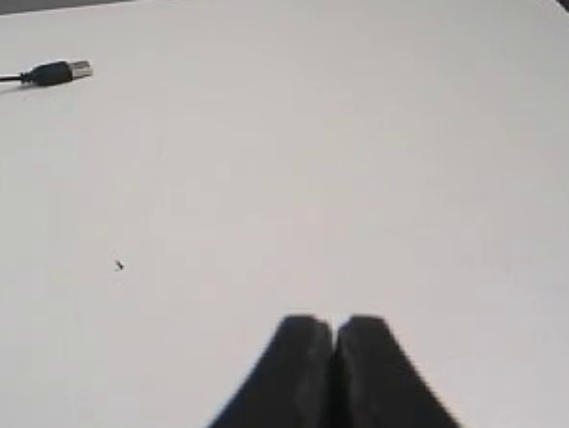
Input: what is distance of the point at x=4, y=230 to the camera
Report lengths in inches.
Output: The camera is 17.1 inches from the point at x=4, y=230.
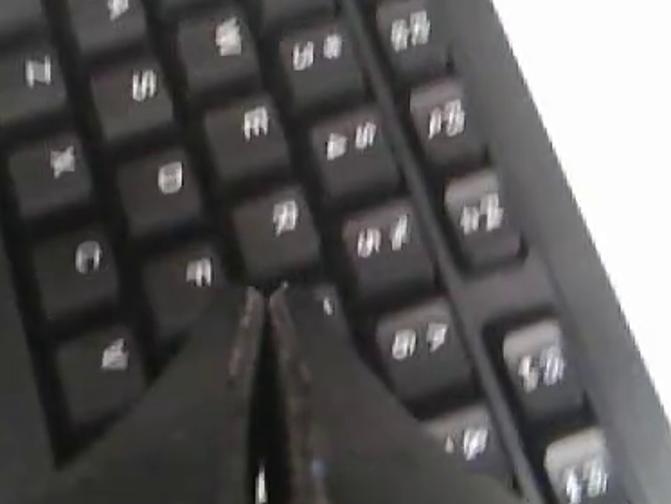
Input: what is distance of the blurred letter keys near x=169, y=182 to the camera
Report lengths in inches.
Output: The camera is 6.7 inches from the blurred letter keys near x=169, y=182.
